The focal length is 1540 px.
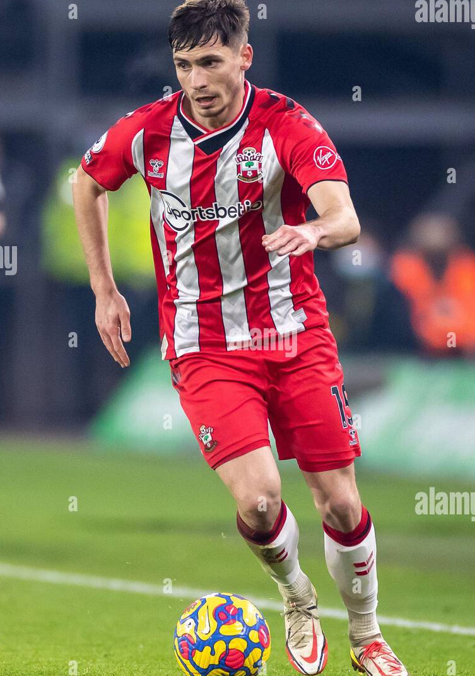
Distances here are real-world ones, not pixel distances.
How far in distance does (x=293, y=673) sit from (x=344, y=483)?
814 millimetres

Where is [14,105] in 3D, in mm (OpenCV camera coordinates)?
(-3428, -3574, 23857)

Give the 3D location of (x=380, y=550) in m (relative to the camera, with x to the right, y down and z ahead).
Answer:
(0.98, 1.45, 10.47)

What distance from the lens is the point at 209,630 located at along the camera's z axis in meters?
5.64

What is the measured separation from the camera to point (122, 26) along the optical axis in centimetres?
2375

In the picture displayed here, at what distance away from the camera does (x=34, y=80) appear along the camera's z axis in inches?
934

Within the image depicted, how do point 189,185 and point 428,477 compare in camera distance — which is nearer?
point 189,185

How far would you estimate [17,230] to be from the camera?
2322cm

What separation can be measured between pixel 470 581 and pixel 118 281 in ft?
49.7

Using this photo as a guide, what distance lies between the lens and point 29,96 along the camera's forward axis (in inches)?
937

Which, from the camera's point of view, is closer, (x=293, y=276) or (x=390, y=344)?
(x=293, y=276)

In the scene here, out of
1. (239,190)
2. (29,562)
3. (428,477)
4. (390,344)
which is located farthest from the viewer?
(390,344)

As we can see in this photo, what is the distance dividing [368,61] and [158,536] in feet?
50.3

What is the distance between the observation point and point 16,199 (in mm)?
23042

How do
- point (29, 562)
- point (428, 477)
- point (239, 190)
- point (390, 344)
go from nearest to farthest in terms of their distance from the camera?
point (239, 190), point (29, 562), point (428, 477), point (390, 344)

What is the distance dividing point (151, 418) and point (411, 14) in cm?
841

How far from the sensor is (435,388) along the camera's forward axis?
16.0 m

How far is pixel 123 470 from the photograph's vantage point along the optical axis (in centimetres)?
1687

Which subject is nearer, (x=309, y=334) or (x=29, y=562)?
(x=309, y=334)

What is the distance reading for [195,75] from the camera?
565cm

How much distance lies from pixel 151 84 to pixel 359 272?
4.21 m

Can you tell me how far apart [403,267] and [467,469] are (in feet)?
24.5

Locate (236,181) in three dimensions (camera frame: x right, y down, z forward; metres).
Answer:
(0.00, -0.59, 5.79)
